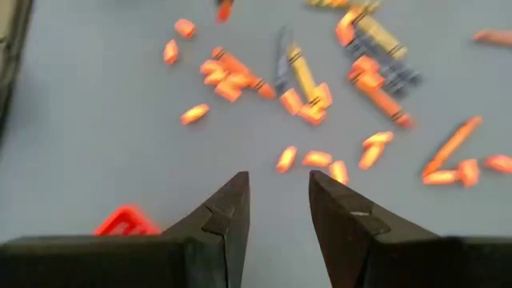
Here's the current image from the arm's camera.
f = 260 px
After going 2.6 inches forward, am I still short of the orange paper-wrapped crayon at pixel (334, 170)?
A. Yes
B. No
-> A
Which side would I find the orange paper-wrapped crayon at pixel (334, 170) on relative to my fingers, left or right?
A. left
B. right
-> B
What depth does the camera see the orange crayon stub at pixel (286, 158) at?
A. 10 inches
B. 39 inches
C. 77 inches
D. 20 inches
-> A
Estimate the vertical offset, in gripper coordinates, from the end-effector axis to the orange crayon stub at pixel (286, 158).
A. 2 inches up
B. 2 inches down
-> B
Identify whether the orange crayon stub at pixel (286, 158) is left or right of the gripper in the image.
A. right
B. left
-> A
